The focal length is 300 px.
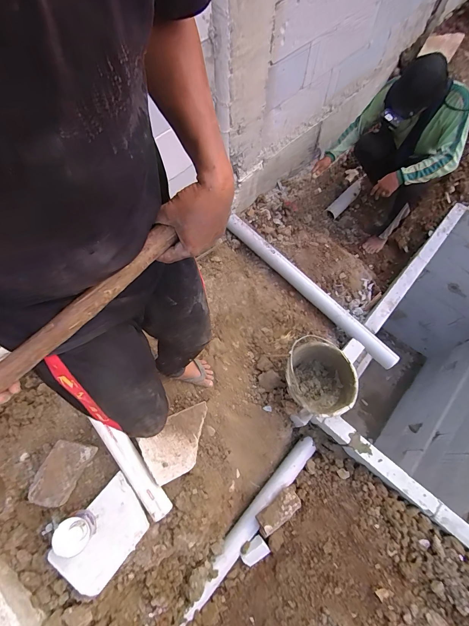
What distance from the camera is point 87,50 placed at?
0.550ft

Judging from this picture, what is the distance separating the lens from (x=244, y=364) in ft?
4.38

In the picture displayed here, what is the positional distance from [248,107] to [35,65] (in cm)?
130.2

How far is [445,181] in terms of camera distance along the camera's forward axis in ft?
6.02

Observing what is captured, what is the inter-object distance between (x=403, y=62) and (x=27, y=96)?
7.708 ft

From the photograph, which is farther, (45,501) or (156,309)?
(45,501)

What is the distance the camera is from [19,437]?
1094mm

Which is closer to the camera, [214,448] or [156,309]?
[156,309]

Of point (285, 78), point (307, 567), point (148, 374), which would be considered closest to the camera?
point (148, 374)

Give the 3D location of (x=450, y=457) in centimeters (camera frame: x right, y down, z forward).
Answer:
(122.9, 82.2, 172.5)

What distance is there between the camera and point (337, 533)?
3.807 ft

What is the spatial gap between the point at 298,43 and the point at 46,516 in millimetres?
1945

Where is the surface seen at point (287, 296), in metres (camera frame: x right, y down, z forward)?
(0.276, -0.088, 1.571)

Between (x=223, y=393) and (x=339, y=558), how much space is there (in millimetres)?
723

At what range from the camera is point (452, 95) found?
4.119ft

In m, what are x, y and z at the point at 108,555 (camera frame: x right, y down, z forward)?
(-0.383, 0.737, 0.921)

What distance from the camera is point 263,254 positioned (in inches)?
63.89

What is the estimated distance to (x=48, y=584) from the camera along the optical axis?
945 mm

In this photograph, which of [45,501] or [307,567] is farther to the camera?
[307,567]

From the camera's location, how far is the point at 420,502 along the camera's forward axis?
3.870 ft

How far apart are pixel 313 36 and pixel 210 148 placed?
129.5cm

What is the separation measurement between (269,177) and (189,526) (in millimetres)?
1642

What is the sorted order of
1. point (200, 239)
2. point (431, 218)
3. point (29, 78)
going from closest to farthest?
1. point (29, 78)
2. point (200, 239)
3. point (431, 218)
